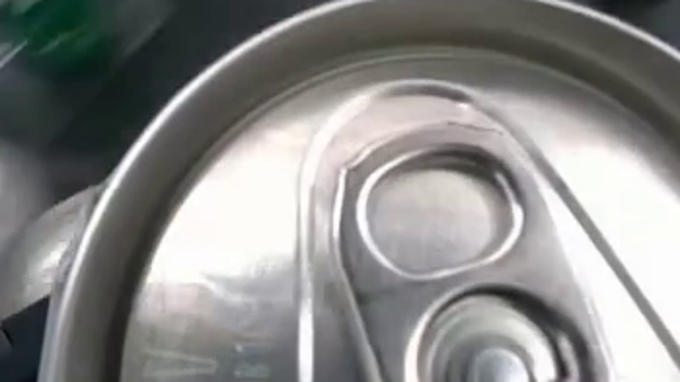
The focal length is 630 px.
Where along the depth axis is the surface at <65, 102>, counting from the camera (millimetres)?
417 mm.
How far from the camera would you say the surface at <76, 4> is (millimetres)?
391 mm.
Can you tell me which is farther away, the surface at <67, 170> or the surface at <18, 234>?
The surface at <67, 170>.
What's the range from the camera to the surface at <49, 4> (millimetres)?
370 mm.
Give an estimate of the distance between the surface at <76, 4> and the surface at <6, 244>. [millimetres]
209 mm.
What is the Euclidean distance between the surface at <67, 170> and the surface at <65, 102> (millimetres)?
57 mm.
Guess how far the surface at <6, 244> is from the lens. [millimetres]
242 mm.
